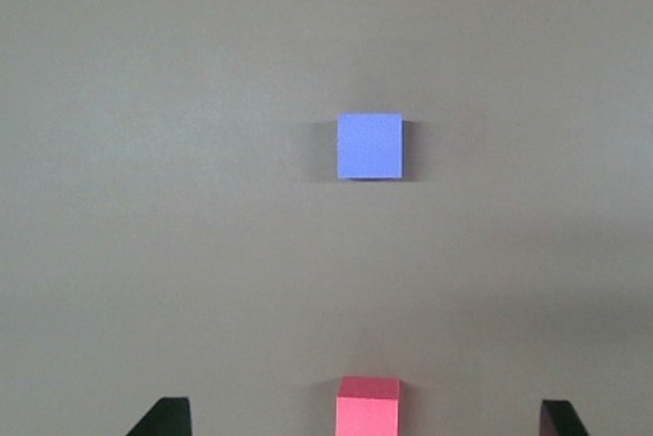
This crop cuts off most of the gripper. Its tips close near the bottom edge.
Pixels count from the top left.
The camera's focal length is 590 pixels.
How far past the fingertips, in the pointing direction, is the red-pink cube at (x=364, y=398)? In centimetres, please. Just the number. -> 40.3
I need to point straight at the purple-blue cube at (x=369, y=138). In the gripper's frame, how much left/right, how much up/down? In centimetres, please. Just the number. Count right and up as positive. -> -2.2, 9.5
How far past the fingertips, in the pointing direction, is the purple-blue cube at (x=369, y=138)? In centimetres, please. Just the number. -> 40.5
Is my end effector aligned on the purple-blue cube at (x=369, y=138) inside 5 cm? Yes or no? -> no
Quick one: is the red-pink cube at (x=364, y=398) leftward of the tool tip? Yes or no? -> yes
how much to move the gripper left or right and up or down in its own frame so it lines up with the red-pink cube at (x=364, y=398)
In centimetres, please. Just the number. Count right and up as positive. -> -2.7, -15.8
